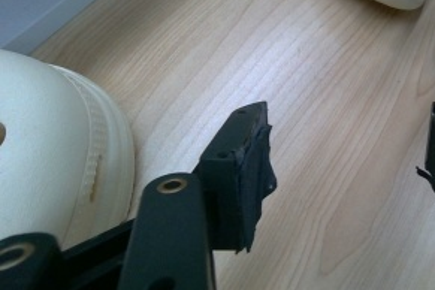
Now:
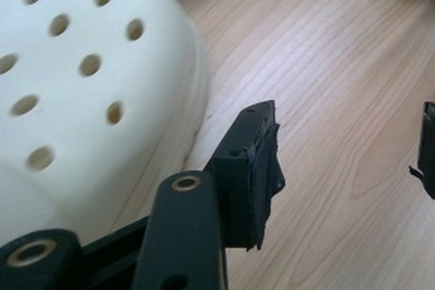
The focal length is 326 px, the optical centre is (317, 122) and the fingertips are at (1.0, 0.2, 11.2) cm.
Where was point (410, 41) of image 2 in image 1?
[376, 70]
